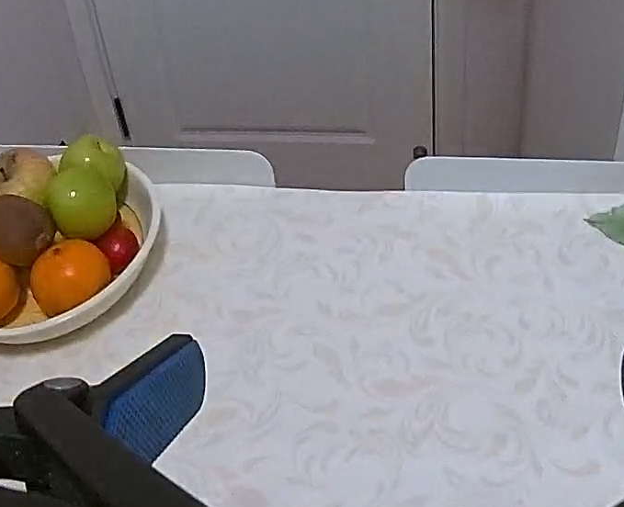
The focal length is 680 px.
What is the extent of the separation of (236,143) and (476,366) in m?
1.295

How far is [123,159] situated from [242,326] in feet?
0.580

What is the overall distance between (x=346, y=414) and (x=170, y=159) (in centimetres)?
26.9

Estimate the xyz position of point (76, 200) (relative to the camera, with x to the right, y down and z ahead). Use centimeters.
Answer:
(-16.5, -3.4, 45.9)

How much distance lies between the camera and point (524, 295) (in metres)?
0.444

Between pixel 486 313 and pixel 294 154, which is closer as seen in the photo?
pixel 486 313

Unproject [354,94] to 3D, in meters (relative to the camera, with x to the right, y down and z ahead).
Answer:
(0.090, -0.348, 1.471)

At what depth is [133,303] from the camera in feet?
1.565

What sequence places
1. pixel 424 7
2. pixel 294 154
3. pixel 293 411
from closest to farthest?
pixel 293 411 < pixel 424 7 < pixel 294 154

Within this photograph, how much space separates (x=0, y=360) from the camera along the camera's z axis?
445 millimetres

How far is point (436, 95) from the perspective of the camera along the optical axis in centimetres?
143.3

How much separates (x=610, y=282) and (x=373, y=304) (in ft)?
0.537

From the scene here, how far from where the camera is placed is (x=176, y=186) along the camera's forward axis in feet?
1.847

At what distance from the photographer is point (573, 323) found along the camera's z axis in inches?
16.52

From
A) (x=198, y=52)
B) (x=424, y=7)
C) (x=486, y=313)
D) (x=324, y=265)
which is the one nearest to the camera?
(x=486, y=313)

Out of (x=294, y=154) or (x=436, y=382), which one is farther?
(x=294, y=154)

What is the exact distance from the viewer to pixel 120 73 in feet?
5.059

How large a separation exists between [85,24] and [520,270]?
1308mm

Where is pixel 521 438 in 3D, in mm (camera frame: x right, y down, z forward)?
(115, 106, 364)

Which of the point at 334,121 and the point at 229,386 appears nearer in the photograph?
the point at 229,386

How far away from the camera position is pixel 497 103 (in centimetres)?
142.0

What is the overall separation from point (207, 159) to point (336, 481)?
11.32 inches

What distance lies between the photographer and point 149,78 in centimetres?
153.7
